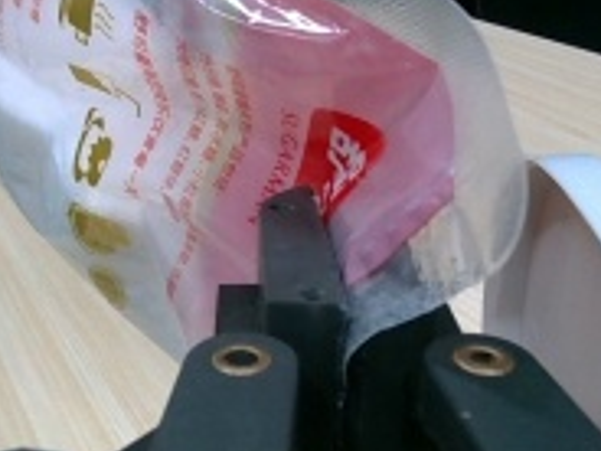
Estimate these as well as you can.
From the camera, how far is the point at (318, 168) in cm? ~11.1 cm.
How far does the camera sit from the point at (57, 214) in cm? ~14.8 cm.
Which of the point at (178, 403) or the point at (106, 272) is the shorter distance from the camera? The point at (178, 403).
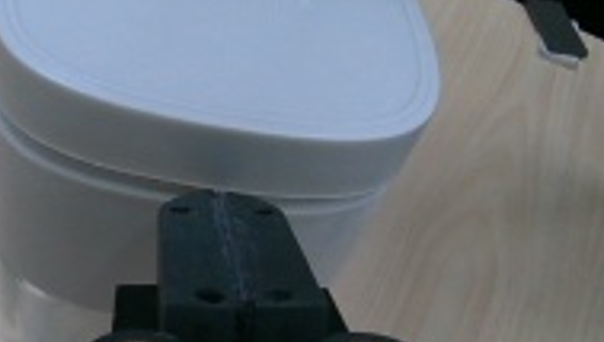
From the camera, how far is the point at (353, 126) in cm? ~10.8 cm.
How far does the camera sit from the point at (7, 36) in cm? ~10.5 cm.
Which of the point at (538, 238) or the point at (282, 321) is the shorter distance from the camera? The point at (282, 321).
